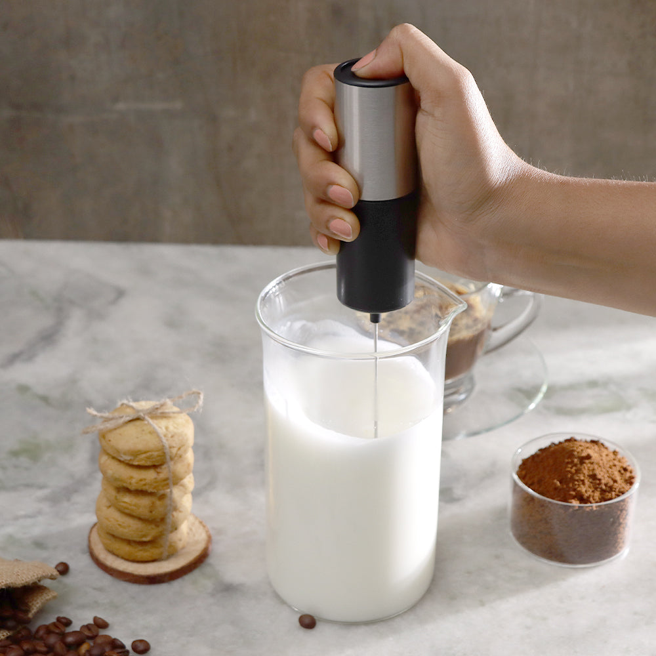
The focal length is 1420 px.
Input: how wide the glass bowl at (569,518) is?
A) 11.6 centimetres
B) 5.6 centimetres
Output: B
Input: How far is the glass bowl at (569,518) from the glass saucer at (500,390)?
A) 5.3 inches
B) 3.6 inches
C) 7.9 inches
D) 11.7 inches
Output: A
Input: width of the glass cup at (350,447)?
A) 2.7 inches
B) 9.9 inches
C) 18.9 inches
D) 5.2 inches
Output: A
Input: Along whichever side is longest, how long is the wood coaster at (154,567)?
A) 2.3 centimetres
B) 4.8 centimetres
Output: B
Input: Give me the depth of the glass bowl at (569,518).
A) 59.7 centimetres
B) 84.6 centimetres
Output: A
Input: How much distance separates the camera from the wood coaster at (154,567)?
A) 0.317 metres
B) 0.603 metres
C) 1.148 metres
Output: B
